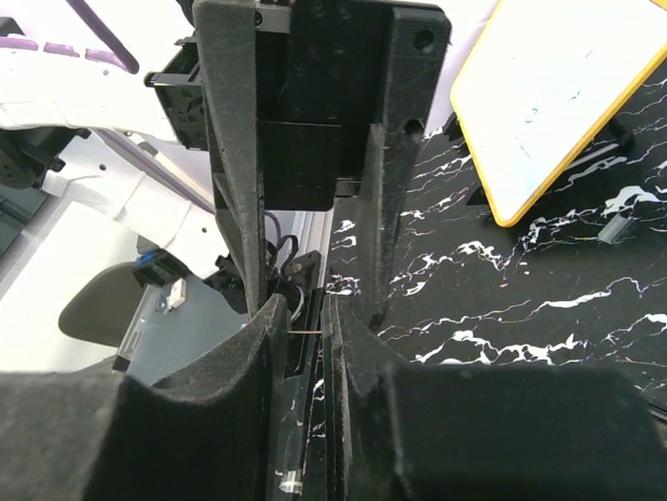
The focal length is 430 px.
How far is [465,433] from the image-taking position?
0.101 ft

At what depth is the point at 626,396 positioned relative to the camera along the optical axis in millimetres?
33

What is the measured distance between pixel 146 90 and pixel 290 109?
0.574ft

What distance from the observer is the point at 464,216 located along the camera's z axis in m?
0.501

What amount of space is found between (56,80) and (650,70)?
1.398ft

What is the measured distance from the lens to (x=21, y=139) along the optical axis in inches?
14.75

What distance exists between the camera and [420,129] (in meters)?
0.169

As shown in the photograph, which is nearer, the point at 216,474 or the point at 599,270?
the point at 216,474

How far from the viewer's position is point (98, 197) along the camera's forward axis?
429mm

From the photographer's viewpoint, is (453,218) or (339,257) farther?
(339,257)

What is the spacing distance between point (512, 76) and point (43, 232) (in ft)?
7.407

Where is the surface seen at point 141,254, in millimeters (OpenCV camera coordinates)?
(-421, 8, 926)

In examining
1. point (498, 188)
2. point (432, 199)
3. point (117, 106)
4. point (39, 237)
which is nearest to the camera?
point (117, 106)

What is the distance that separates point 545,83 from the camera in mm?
402

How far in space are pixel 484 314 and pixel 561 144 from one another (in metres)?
0.167

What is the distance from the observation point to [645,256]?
0.347 metres

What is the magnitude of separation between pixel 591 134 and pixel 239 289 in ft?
1.242

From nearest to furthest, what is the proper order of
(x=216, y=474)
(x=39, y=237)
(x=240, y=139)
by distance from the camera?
(x=216, y=474)
(x=240, y=139)
(x=39, y=237)

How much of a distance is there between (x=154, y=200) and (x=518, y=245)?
38.4cm

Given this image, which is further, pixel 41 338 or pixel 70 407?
pixel 41 338

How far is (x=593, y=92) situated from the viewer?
33.5 cm

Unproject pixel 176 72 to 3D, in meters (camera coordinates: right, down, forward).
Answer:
(-0.105, -0.119, 0.283)

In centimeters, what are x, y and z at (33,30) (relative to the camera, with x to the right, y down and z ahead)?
(-40.8, -29.9, 57.2)
